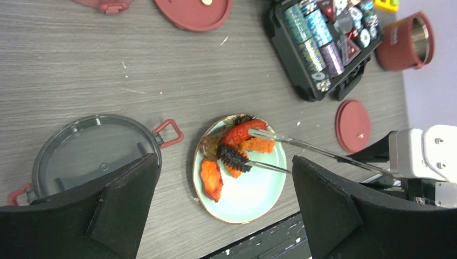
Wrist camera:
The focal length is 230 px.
Would moving right or moving left take the gripper away from the plate seen at 251,191?

left

is the gripper right of the red sausage?

no

The red lid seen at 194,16 to the right of fingertips?

no

Does a forward move of 0.2 m take the gripper's fingertips past the red lid?

no

